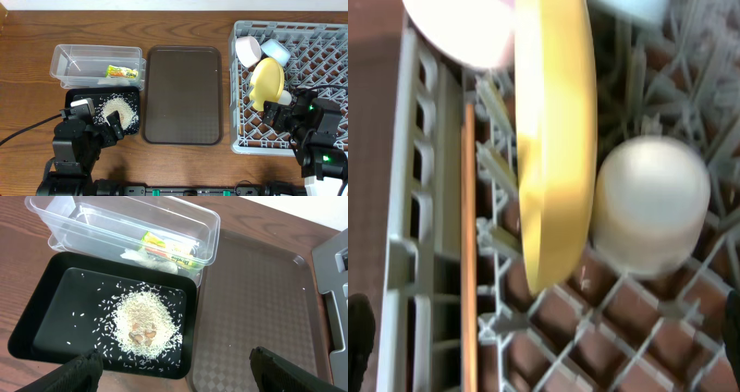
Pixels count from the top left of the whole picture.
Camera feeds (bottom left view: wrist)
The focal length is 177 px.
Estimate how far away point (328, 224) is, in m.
0.60
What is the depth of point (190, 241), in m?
0.44
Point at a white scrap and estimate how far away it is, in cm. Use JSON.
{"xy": [144, 257], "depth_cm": 34.5}
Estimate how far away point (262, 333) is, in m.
0.38
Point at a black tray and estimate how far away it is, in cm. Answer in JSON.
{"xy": [54, 305], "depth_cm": 31.4}
